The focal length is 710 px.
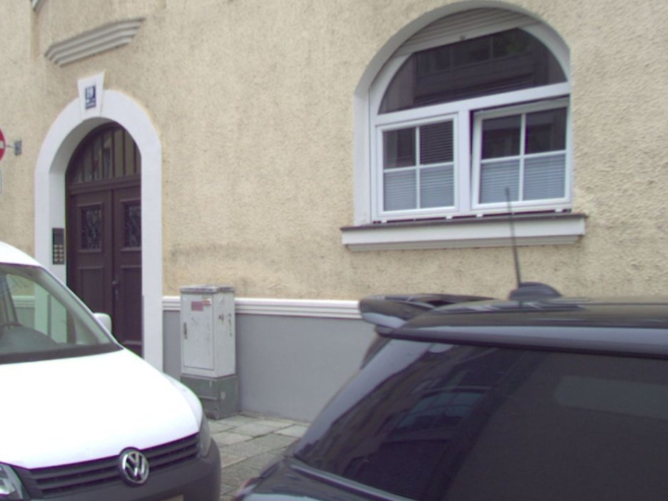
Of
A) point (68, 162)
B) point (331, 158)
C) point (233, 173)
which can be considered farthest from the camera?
point (68, 162)

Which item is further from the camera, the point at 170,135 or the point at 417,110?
the point at 170,135

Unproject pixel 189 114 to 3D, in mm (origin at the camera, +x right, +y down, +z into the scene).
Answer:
(-1467, -1342, 7118)

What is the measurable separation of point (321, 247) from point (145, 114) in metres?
2.64

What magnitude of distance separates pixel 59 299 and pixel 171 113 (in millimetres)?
3518

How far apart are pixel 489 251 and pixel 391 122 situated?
4.72 ft

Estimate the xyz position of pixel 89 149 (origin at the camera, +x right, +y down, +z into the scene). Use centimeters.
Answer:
(-307, -124, 866)

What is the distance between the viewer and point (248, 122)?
22.1ft

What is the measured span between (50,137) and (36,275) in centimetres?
461

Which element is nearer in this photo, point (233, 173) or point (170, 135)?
point (233, 173)

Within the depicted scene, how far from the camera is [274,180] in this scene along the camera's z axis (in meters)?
6.56

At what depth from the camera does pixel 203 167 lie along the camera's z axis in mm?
7021

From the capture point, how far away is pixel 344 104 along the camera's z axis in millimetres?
6171

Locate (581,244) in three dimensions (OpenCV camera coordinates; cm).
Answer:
(163, -4, 517)

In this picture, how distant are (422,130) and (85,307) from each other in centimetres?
325

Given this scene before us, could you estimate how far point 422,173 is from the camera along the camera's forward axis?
240 inches

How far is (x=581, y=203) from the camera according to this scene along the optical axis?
5.19 m

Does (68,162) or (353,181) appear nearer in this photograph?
(353,181)

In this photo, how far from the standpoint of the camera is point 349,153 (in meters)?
6.14

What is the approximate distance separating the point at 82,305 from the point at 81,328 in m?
0.13

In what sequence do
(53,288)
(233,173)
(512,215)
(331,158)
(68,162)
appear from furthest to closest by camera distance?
1. (68,162)
2. (233,173)
3. (331,158)
4. (512,215)
5. (53,288)

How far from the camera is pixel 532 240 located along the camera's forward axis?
5.32 m

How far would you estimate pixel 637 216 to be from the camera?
499 centimetres
